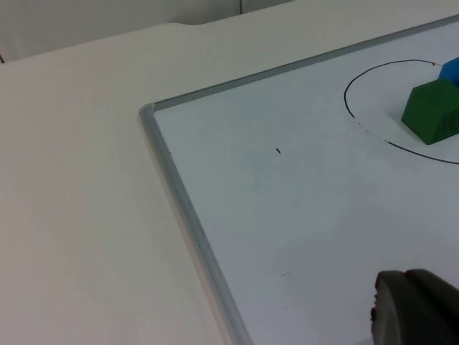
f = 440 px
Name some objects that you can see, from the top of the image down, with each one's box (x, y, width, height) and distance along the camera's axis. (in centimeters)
whiteboard: [145, 21, 314, 324], 48.6 cm
green block: [402, 79, 57, 66], 49.0 cm

